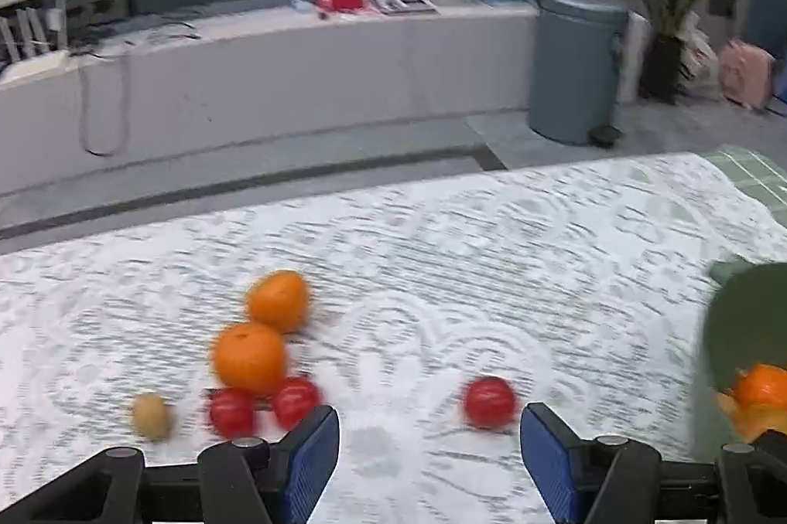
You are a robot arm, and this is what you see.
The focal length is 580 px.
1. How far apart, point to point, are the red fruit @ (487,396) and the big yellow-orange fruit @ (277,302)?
That's roughly 0.145m.
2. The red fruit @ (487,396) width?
Around 0.030m across.
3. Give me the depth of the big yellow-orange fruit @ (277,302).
0.358m, roughly.
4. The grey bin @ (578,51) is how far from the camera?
I'd say 1.384m.
